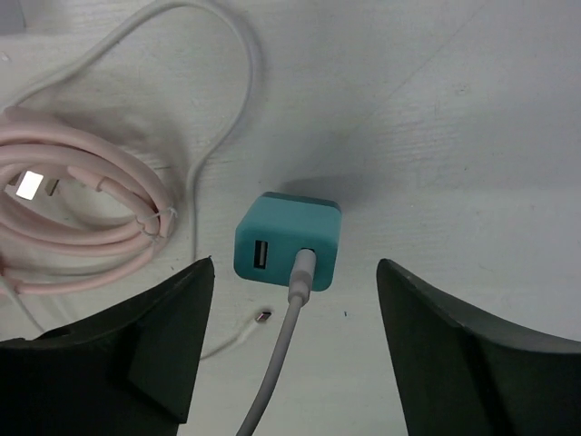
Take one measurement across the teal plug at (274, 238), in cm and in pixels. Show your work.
True size ≈ 3.9 cm
Edge pixels: (236, 233), (337, 247)
Size in pixels = √((337 − 236)² + (247 − 233)²) = 102 px
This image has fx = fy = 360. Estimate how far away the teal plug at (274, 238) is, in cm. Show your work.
Distance from the camera = focal length × true size / size in pixels = 360 × 3.9 / 102 = 13.8 cm
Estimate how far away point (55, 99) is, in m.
0.17
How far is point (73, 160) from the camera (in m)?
0.15
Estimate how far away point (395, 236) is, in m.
0.20
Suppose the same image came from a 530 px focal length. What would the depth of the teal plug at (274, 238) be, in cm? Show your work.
Distance from the camera = focal length × true size / size in pixels = 530 × 3.9 / 102 = 20.3 cm
